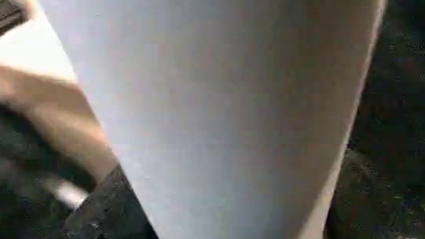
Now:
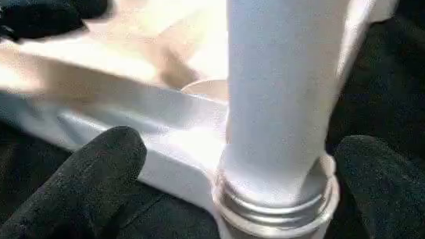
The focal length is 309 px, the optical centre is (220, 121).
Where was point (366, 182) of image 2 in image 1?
on the gripper
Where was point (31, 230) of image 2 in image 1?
on the gripper
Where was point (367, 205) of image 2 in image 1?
on the gripper
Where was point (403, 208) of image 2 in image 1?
on the gripper
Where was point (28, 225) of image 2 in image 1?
on the gripper
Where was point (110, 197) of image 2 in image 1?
on the gripper
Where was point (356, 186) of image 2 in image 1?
on the gripper
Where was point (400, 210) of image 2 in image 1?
on the gripper
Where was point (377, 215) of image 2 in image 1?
on the gripper
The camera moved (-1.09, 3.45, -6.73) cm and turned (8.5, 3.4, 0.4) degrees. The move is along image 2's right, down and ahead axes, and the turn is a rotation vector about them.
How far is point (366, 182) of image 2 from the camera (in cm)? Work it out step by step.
Same point in image 1: it moves with the camera, so can't triangulate
Depth by eye ≈ 8.6 cm
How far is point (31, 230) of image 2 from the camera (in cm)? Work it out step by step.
Same point in image 1: it moves with the camera, so can't triangulate
Depth by eye ≈ 5.6 cm
